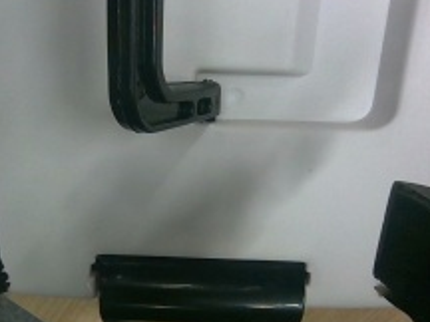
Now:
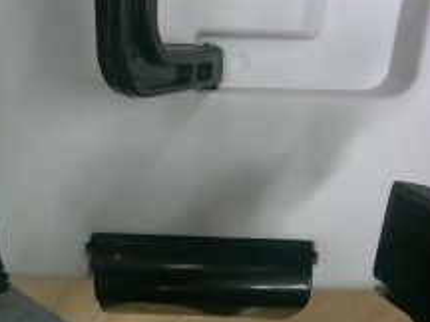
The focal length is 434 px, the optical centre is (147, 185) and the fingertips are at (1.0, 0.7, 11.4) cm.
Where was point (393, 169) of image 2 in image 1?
[379, 195]
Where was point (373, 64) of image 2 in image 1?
[358, 98]
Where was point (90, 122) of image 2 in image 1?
[99, 153]
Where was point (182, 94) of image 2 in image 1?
[183, 127]
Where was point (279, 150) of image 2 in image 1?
[273, 176]
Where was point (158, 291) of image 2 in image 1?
[158, 309]
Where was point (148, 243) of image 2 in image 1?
[149, 264]
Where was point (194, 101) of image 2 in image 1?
[193, 132]
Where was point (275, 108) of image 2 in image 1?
[269, 138]
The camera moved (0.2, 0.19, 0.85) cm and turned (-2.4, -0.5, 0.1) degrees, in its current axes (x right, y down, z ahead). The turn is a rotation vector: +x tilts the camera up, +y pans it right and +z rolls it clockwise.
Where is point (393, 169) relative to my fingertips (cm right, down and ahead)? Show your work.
Same point in image 1: (379, 195)
Lens distortion: small
With the camera's turn undone = (379, 195) rotated by (2.4, 0.5, -0.1) degrees = (384, 176)
Disparity in x = 384 − 393 = -9 px, too small to triangulate
Depth by eye ≈ 12.3 cm
Right of the camera = (x − centre x) × depth ÷ focal length = (393 − 147) × 12.3 ÷ 434 = 7.0 cm
Down from the camera = (y − centre y) × depth ÷ focal length = (169 − 185) × 12.3 ÷ 434 = -0.5 cm
Offset = (right, down, depth) − fingertips = (7.0, -0.5, 12.3) − (1.0, 0.7, 11.4) = (6.0, -1.2, 0.9) cm
Would closing now pinch that exact spot? no
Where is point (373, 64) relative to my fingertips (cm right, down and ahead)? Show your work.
Same point in image 1: (358, 98)
Lens distortion: small
With the camera's turn undone = (358, 98) rotated by (2.4, 0.5, -0.1) degrees = (365, 78)
Disparity in y = 78 − 64 = 14 px
Pixels from centre = 78 − 185 = -107 px
Depth = (focal length × move down − pixels from centre × move ahead) ÷ disparity = (434 × 0.19 − (-107) × 0.85) ÷ 14 = (82.46 − (-90.95)) ÷ 14 = 173.41 ÷ 14 = 12.4 cm
Right of the camera = (x − centre x) × depth ÷ focal length = (373 − 147) × 12.4 ÷ 434 = 6.5 cm
Down from the camera = (y − centre y) × depth ÷ focal length = (64 − 185) × 12.4 ÷ 434 = -3.5 cm
Offset = (right, down, depth) − fingertips = (6.5, -3.5, 12.4) − (1.0, 0.7, 11.4) = (5.5, -4.2, 1.0) cm
Would closing now pinch that exact spot? no
